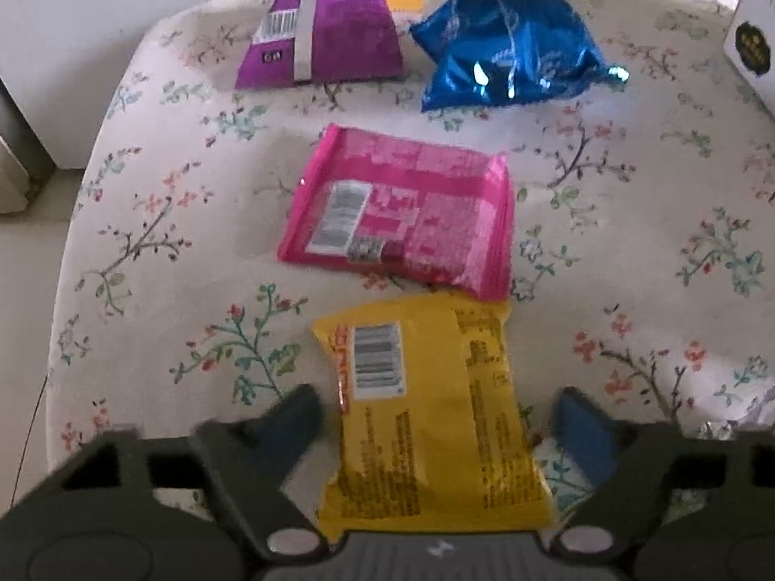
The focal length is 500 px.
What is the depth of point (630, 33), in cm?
29.1
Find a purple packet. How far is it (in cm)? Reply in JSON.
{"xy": [326, 29], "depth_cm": 24.5}
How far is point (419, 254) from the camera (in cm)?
17.2
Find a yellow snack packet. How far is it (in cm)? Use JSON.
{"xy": [429, 417], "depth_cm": 14.0}
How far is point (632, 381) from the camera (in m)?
0.165
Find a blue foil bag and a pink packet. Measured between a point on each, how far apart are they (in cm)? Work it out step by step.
Blue foil bag: pixel (513, 52), depth ≈ 19.0 cm
Pink packet: pixel (403, 213), depth ≈ 18.4 cm
Difference across the image ≈ 8.2 cm
Depth difference = 19.0 - 18.4 = 0.6 cm
Total distance = sqrt(difference across the image^2 + depth difference^2) = sqrt(8.2^2 + 0.6^2) = 8.2 cm
